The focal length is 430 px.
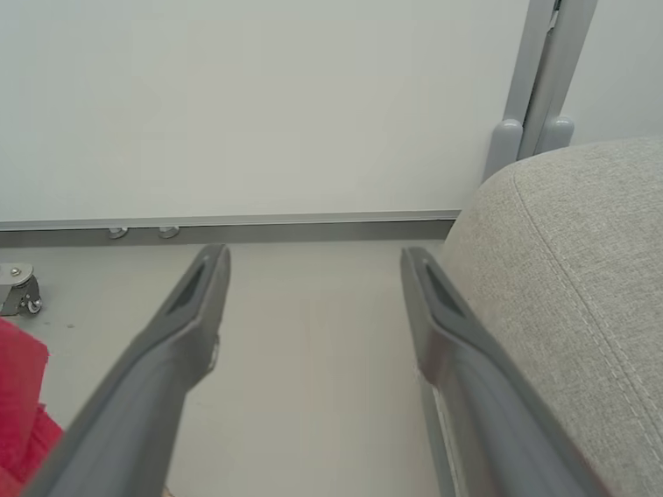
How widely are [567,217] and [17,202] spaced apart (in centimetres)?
79.5

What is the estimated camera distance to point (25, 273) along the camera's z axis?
629 millimetres

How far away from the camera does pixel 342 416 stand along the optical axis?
1.783 feet

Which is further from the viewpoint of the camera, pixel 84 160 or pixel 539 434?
pixel 84 160

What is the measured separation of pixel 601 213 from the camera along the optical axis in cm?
28.6

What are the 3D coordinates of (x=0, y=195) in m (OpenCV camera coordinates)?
(-0.558, -0.088, 0.673)

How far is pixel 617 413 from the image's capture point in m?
0.21

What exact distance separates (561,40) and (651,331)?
1.490 ft

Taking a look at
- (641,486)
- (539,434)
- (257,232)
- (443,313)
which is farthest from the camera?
(257,232)

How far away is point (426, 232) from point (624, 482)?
0.61m

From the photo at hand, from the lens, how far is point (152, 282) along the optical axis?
71.3cm

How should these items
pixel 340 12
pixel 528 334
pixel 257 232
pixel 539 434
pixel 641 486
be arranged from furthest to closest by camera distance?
pixel 257 232
pixel 340 12
pixel 528 334
pixel 641 486
pixel 539 434

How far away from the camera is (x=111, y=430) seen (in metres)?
0.06

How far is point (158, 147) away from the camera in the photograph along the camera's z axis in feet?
2.04

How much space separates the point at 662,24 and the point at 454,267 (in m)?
0.44

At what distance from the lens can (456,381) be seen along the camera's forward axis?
0.08 meters

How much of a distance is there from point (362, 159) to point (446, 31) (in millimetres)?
204

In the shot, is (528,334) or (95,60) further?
(95,60)

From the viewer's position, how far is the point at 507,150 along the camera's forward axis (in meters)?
0.62

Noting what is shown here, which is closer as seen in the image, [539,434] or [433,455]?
[539,434]

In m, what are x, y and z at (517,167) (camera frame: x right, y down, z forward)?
(0.155, -0.068, 0.366)

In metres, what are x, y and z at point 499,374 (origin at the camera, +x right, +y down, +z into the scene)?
(0.028, 0.021, 0.075)

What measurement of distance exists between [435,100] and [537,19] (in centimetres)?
14.8
